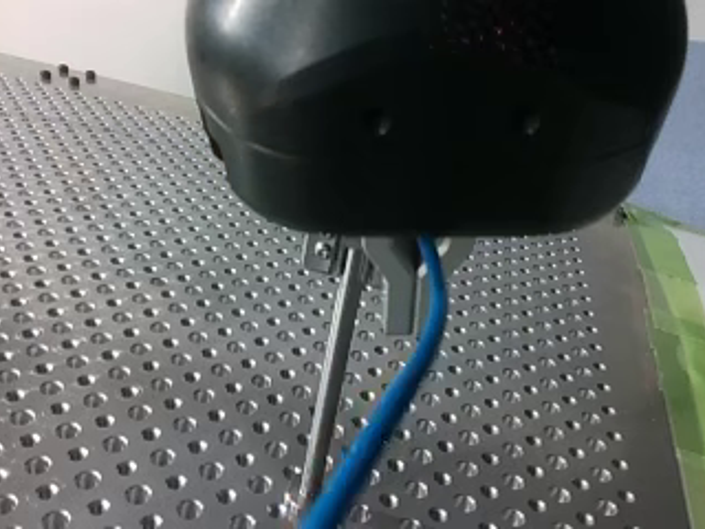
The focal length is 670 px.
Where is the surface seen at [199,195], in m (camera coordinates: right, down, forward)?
(-0.110, -0.050, 0.486)

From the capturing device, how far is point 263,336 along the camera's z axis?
0.35m

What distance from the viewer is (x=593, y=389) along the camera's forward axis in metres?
0.35

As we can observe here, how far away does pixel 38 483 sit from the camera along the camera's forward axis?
0.24m

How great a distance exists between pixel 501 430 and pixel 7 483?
206 millimetres

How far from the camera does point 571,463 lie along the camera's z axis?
0.30 m

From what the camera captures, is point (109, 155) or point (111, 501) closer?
point (111, 501)

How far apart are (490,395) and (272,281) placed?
5.67 inches

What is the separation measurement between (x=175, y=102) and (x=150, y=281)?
1.112 feet

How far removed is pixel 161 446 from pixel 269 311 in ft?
0.38

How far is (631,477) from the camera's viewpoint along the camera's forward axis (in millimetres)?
298

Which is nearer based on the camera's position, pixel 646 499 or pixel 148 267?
pixel 646 499

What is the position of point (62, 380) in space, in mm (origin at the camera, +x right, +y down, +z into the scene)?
(-126, 50, 293)

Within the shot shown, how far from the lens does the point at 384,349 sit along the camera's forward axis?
0.35 metres

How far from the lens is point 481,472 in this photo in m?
0.28

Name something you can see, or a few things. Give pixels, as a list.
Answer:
- blue cable [388,406]

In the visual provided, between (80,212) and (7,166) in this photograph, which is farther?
(7,166)

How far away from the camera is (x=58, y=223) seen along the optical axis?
41.4 cm
